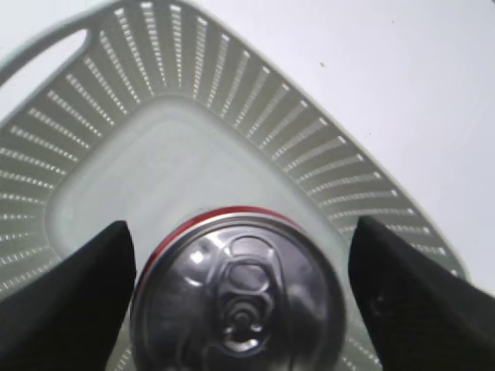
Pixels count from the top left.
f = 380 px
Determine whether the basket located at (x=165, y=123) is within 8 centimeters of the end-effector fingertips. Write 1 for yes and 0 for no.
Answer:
0
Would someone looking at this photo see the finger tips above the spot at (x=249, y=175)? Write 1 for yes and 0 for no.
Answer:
0
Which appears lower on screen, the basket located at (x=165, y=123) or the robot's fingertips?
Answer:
the robot's fingertips
